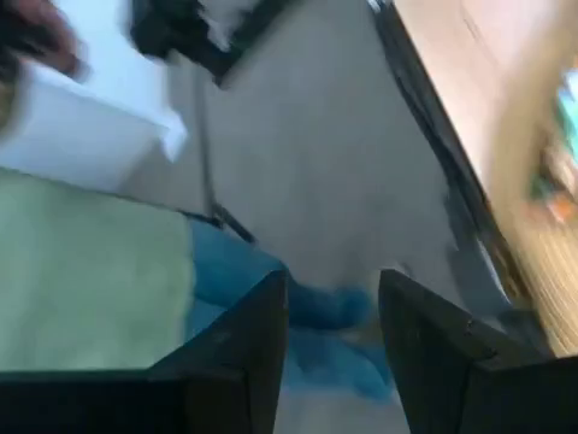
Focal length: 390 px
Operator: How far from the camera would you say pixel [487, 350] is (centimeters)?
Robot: Roughly 6.1 cm.
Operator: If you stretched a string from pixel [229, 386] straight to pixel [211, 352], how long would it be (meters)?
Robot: Roughly 0.013 m.
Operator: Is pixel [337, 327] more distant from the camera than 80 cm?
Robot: Yes.
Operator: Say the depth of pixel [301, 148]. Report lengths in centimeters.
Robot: Roughly 158.5 cm.
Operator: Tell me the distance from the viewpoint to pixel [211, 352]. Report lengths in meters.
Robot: Roughly 0.062 m.
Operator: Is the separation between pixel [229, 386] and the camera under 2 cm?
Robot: No.
